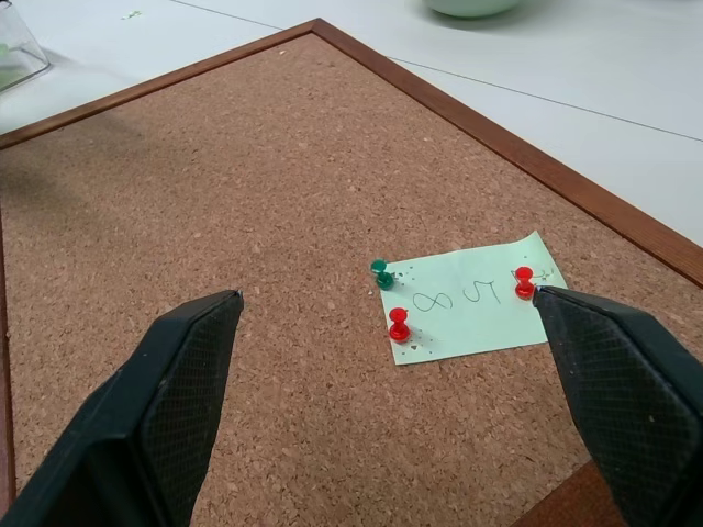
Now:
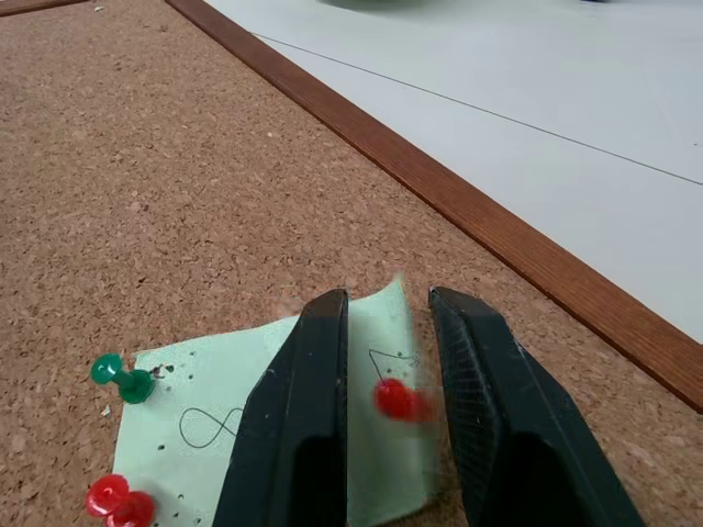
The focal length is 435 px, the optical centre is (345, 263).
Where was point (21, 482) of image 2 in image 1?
[339, 321]
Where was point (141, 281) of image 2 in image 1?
[369, 230]
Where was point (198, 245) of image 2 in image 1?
[396, 210]
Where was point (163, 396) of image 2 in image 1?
[400, 287]
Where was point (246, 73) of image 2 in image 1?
[399, 95]
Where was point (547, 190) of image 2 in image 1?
[628, 169]
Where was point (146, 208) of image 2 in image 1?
[359, 189]
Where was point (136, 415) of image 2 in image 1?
[390, 295]
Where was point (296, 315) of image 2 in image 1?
[465, 248]
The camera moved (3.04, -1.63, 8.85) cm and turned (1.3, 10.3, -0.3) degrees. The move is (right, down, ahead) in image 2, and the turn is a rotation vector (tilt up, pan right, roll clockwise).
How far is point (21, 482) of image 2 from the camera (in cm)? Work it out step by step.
Same point in image 1: (339, 321)
Lens distortion: small
Corrected for the turn = (339, 321) rotated by (-1.3, -10.3, 0.3) degrees = (259, 332)
Shift in x = 259 - 21 = 238 px
Pixels from centre = 259 - 345 = -86 px
Depth = (focal length * move right - pixels from centre * move ahead) / shift = (435 * 3.04 - (-86) * 8.85) / 238 = (1322.4 - (-761.1)) / 238 = 2083.5 / 238 = 8.8 cm
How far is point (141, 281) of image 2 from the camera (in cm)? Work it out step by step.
Same point in image 1: (369, 230)
Lens distortion: small
Corrected for the turn = (369, 230) rotated by (-1.3, -10.3, 0.3) degrees = (291, 240)
Shift in x = 291 - 141 = 150 px
Pixels from centre = 291 - 345 = -54 px
Depth = (focal length * move right - pixels from centre * move ahead) / shift = (435 * 3.04 - (-54) * 8.85) / 150 = (1322.4 - (-477.9)) / 150 = 1800.3 / 150 = 12.0 cm
